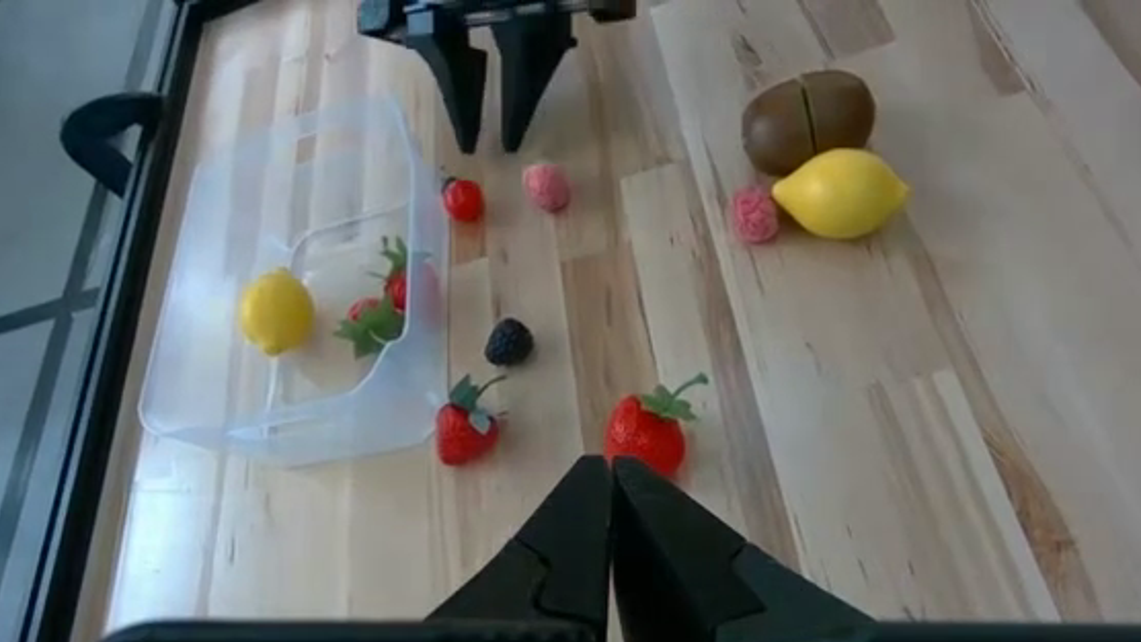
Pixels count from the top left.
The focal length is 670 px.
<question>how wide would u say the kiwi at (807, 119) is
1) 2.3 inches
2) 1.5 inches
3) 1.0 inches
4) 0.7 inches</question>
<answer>2) 1.5 inches</answer>
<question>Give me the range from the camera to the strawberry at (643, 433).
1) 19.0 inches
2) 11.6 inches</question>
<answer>2) 11.6 inches</answer>
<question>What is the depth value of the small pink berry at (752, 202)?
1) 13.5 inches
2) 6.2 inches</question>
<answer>1) 13.5 inches</answer>
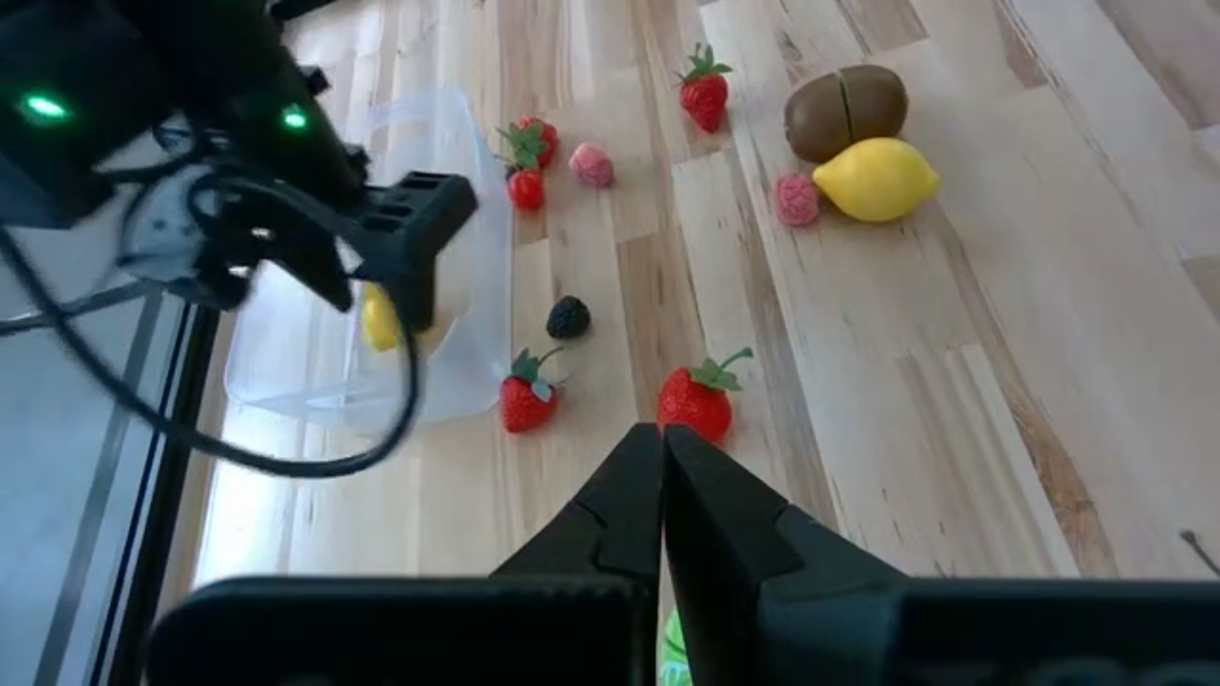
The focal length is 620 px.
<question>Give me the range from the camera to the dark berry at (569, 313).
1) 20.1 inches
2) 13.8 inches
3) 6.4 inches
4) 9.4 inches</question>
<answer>2) 13.8 inches</answer>
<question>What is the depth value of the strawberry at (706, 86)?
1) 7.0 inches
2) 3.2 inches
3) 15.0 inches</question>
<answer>3) 15.0 inches</answer>
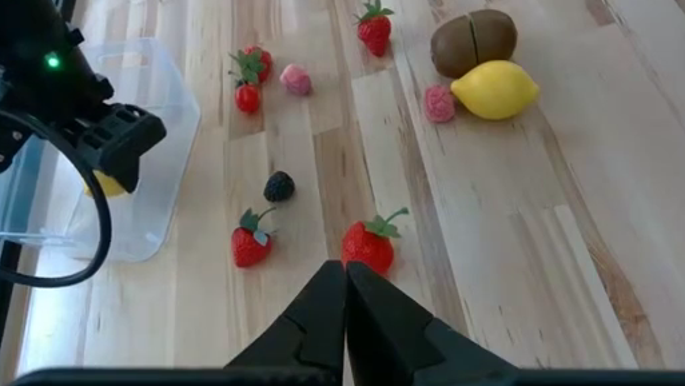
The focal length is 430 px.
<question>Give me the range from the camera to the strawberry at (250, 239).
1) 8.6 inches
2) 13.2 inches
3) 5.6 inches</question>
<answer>2) 13.2 inches</answer>
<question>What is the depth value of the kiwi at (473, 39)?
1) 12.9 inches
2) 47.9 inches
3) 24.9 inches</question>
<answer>1) 12.9 inches</answer>
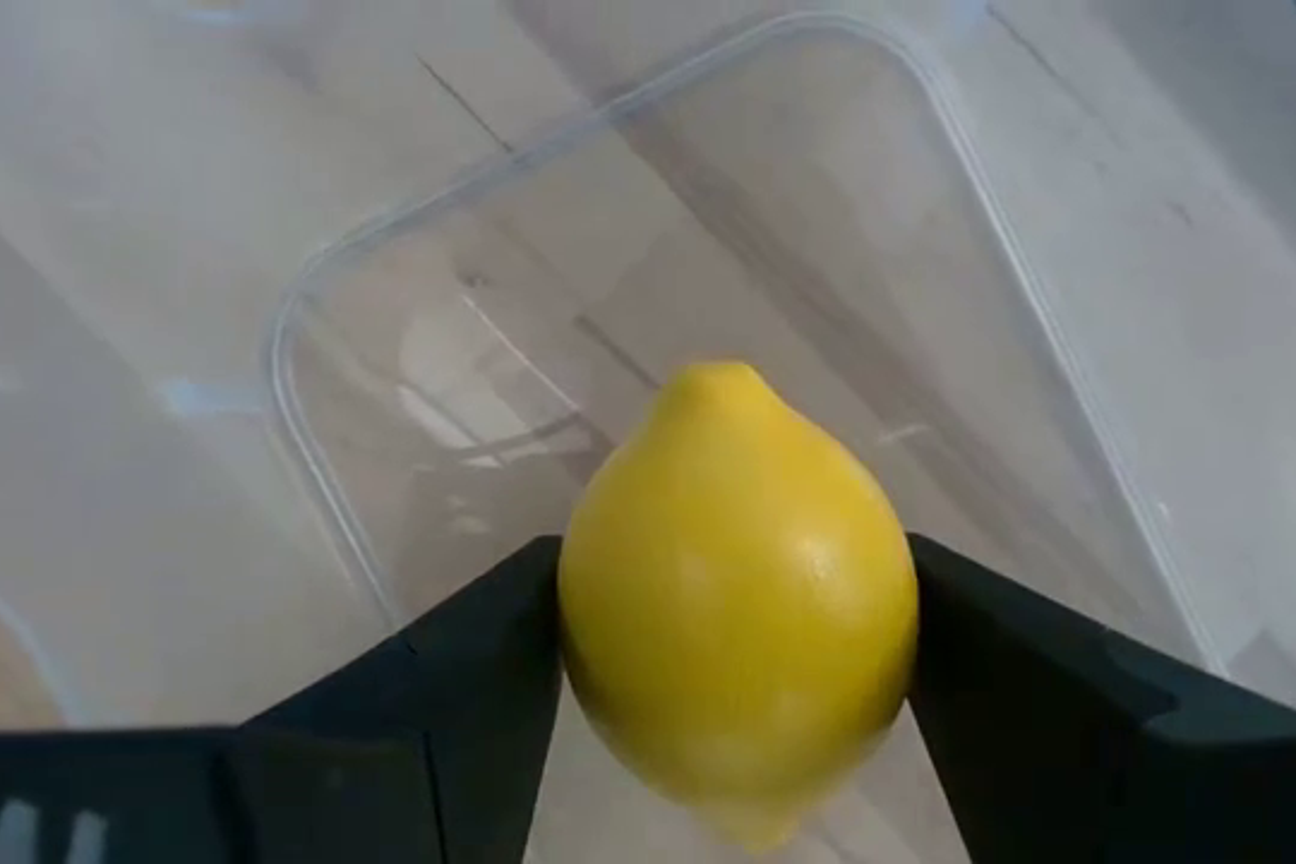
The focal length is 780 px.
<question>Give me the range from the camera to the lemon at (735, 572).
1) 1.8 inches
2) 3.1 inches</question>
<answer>2) 3.1 inches</answer>
